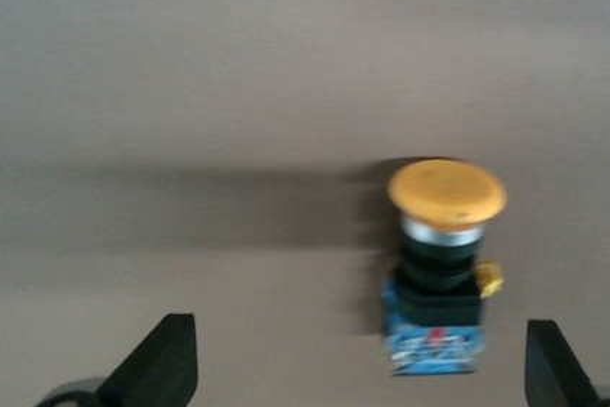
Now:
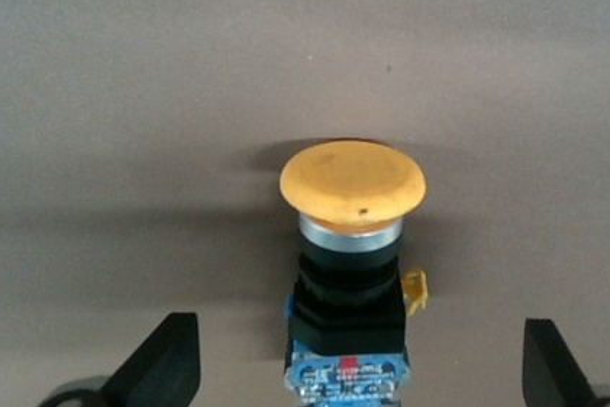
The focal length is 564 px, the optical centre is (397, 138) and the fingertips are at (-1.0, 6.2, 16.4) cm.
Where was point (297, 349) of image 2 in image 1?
[396, 322]
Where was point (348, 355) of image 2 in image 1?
[437, 327]
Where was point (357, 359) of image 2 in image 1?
[443, 331]
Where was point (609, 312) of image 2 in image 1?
out of view
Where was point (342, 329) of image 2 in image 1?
[432, 306]
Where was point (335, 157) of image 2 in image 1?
[433, 173]
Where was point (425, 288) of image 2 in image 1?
[498, 275]
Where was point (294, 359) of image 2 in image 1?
[393, 330]
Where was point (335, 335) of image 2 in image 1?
[427, 310]
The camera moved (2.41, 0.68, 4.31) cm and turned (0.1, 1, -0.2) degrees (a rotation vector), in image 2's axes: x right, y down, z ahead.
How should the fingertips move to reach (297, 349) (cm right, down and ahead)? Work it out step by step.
Match in image 1: (396, 322)
Lens distortion: small
Without the rotation = (396, 322) rotated by (-0.1, -1, 0.2) degrees = (386, 323)
Shift in x = 386 − 297 = 89 px
Pixels from centre = 386 − 397 = -11 px
Depth = (focal length × move right − pixels from centre × move ahead) / shift = (564 × 2.41 − (-11) × 4.31) / 89 = (1359.24 − (-47.41)) / 89 = 1406.65 / 89 = 15.8 cm
Right of the camera = (x − centre x) × depth / focal length = (297 − 397) × 15.8 / 564 = -2.8 cm
Down from the camera = (y − centre y) × depth / focal length = (349 − 138) × 15.8 / 564 = 5.9 cm
Offset = (right, down, depth) − fingertips = (-2.8, 5.9, 15.8) − (-1.0, 6.2, 16.4) = (-1.8, -0.3, -0.6) cm
Would the fingertips close on that exact spot? yes
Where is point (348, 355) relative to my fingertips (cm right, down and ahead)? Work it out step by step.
Match in image 1: (437, 327)
Lens distortion: small
Without the rotation = (437, 327) rotated by (-0.1, -1, 0.2) degrees = (426, 328)
Shift in x = 426 − 348 = 78 px
Pixels from centre = 426 − 397 = 29 px
Depth = (focal length × move right − pixels from centre × move ahead) / shift = (564 × 2.41 − 29 × 4.31) / 78 = (1359.24 − 124.99) / 78 = 1234.25 / 78 = 15.8 cm
Right of the camera = (x − centre x) × depth / focal length = (348 − 397) × 15.8 / 564 = -1.4 cm
Down from the camera = (y − centre y) × depth / focal length = (355 − 138) × 15.8 / 564 = 6.1 cm
Offset = (right, down, depth) − fingertips = (-1.4, 6.1, 15.8) − (-1.0, 6.2, 16.4) = (-0.4, -0.1, -0.6) cm
Would the fingertips close on that exact spot? yes
